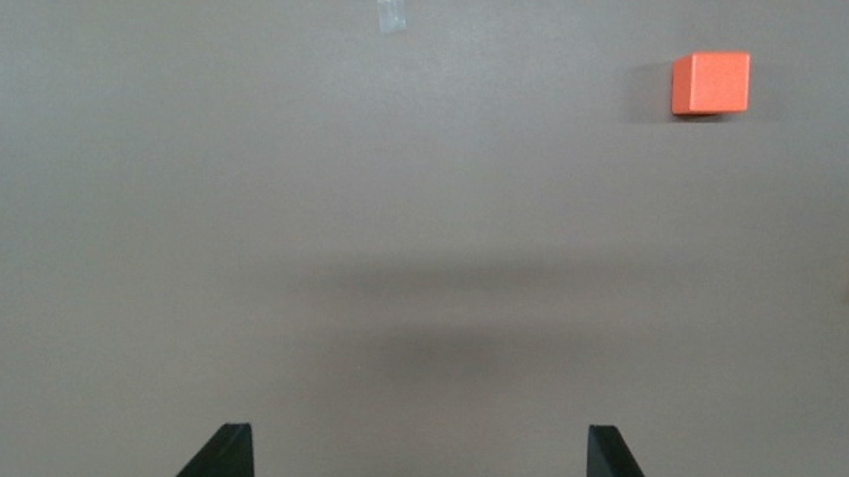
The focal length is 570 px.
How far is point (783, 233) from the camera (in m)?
0.540
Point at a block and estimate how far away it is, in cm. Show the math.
Position in the image: (709, 78)
Opposite edges: (674, 83), (748, 83)
Span in pixels = 748 - 674 = 74 px
Real span ≈ 6.0 cm
Distance from the camera = focal length × real span / span in pixels = 570 × 6.0 / 74 = 46.2 cm
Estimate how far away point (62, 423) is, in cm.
59.0
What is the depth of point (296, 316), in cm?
56.5
